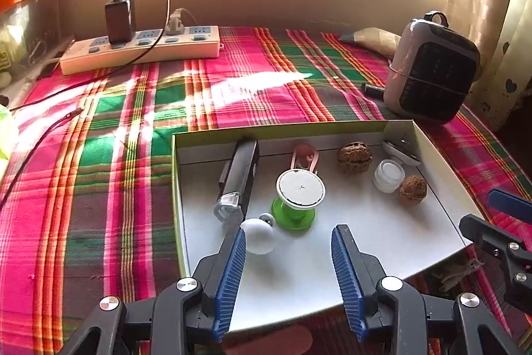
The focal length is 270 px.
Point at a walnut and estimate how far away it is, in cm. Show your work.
Pixel: (355, 158)
Edge pixels: (339, 164), (371, 152)
Size in the image = sqrt((371 - 339)^2 + (164 - 152)^2) = 34 px
Real size: about 3.0 cm
Distance = focal length * real size / size in the image = 270 * 3.0 / 34 = 23.8 cm
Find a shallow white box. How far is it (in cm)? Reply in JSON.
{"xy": [444, 169], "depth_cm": 23.3}
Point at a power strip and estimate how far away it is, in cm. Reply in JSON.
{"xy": [141, 49], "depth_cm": 31.1}
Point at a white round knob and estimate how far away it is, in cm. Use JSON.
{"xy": [258, 236], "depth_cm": 16.4}
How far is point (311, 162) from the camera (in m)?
0.22
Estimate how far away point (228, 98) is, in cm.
29.0
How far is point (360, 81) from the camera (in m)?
0.39
